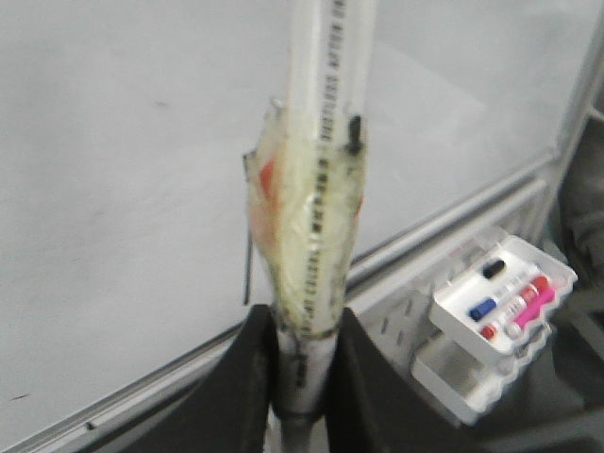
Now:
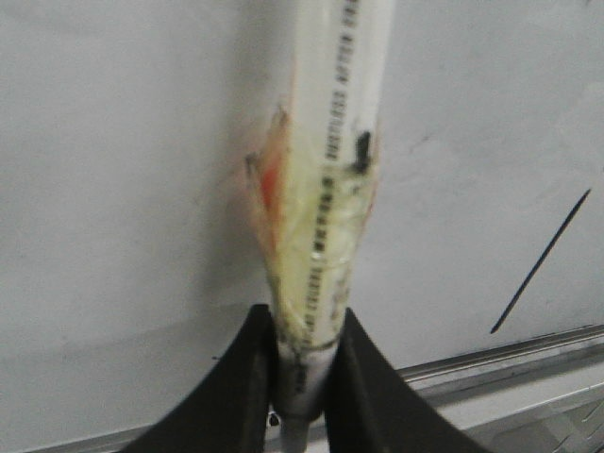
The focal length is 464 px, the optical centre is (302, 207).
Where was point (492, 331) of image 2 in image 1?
[242, 304]
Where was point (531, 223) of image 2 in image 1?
[223, 230]
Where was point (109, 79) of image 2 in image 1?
out of view
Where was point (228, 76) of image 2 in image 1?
out of view
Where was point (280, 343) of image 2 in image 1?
on the gripper
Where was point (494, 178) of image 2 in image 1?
[173, 216]
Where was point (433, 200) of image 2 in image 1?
[131, 245]
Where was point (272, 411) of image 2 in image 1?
on the gripper
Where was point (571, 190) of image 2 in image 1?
[239, 202]
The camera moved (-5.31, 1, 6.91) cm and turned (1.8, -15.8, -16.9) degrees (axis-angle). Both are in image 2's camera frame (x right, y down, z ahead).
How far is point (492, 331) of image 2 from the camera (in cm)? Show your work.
Same point in image 1: (242, 304)
Lens distortion: small
Corrected for the turn = (242, 304) rotated by (-1.8, 15.8, 16.9) degrees = (341, 316)
Parallax in x = 341 − 492 = -151 px
Pixels from centre = 341 − 302 = 39 px
Depth = (focal length × move right − pixels from centre × move ahead) ÷ parallax = (464 × (-5.31) − 39 × 6.91) ÷ (-151) = (-2463.84 − 269.49) ÷ (-151) = -2733.33 ÷ (-151) = 18.1 cm
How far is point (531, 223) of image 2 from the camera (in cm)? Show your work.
Same point in image 1: (223, 230)
Lens distortion: small
Corrected for the turn = (223, 230) rotated by (-1.8, 15.8, 16.9) degrees = (345, 239)
Parallax in x = 345 − 531 = -186 px
Pixels from centre = 345 − 302 = 43 px
Depth = (focal length × move right − pixels from centre × move ahead) ÷ parallax = (464 × (-5.31) − 43 × 6.91) ÷ (-186) = (-2463.84 − 297.13) ÷ (-186) = -2760.97 ÷ (-186) = 14.8 cm
